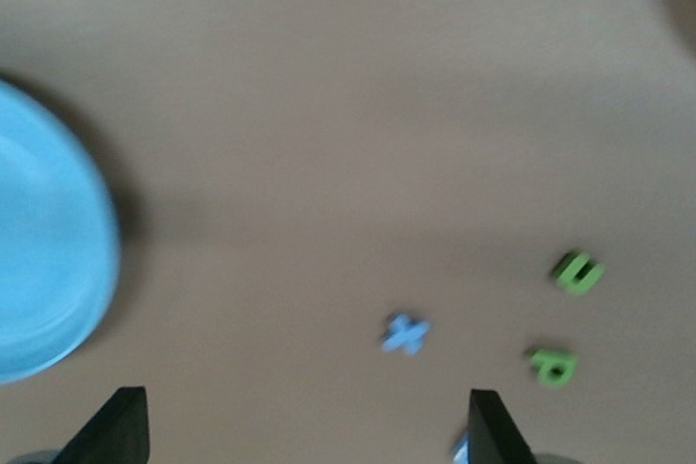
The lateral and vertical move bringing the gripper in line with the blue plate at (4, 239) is 200 millimeters to the left and 31 millimeters up.
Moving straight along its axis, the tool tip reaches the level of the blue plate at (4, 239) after 176 millimeters.
